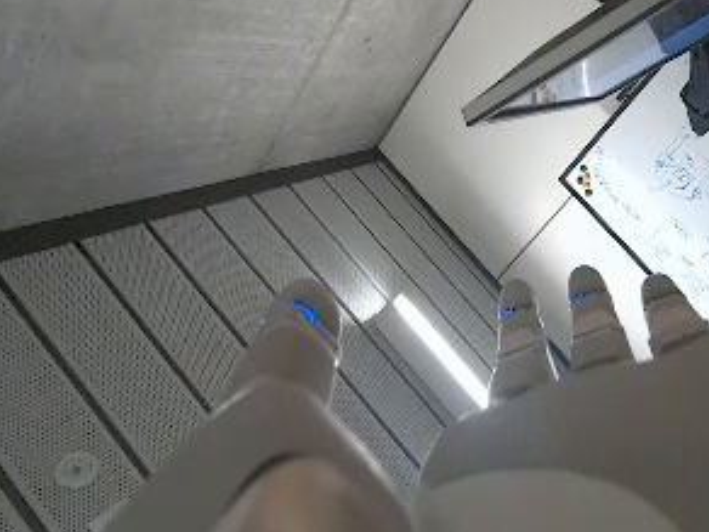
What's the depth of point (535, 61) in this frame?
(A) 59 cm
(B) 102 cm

(A) 59 cm

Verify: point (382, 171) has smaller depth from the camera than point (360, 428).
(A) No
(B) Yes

(A) No

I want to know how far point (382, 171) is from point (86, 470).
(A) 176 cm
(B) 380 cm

(A) 176 cm

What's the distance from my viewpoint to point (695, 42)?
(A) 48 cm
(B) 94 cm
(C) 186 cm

(B) 94 cm

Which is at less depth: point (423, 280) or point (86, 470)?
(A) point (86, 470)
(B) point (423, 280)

(A) point (86, 470)

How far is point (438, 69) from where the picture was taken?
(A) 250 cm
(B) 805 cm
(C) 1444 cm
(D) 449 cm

(A) 250 cm

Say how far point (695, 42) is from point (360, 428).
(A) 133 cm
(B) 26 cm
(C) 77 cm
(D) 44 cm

(A) 133 cm

